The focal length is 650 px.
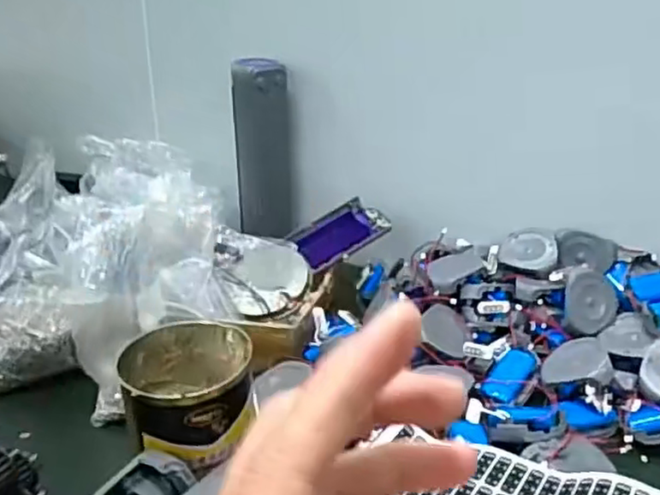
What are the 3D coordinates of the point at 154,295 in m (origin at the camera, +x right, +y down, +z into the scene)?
(-0.192, 0.053, 0.729)

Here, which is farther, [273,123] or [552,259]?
[273,123]

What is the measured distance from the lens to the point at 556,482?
53.9 cm

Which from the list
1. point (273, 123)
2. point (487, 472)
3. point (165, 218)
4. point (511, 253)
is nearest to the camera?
point (487, 472)

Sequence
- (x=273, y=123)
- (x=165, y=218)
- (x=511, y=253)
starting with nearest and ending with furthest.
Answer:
(x=165, y=218) < (x=511, y=253) < (x=273, y=123)

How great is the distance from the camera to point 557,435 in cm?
61.8

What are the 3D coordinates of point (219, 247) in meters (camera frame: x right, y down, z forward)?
(-0.144, -0.001, 0.866)

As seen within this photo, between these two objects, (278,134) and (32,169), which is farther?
(278,134)

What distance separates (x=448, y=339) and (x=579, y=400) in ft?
0.56

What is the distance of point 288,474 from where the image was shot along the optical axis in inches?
5.18

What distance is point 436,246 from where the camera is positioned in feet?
2.88

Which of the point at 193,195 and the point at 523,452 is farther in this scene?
the point at 193,195

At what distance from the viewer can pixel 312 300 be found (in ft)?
2.56

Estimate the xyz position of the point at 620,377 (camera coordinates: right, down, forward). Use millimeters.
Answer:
(310, 139, 683)

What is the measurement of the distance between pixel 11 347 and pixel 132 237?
0.18 meters

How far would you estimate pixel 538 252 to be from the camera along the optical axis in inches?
31.78

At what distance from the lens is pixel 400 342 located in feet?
0.46

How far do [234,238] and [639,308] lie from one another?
51.2 cm

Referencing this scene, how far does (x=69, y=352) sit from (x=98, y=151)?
18.31 inches

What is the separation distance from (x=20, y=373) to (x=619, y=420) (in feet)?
2.10

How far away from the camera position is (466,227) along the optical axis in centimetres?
104.2

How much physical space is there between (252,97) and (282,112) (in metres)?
0.05

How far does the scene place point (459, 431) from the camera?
64.2 centimetres
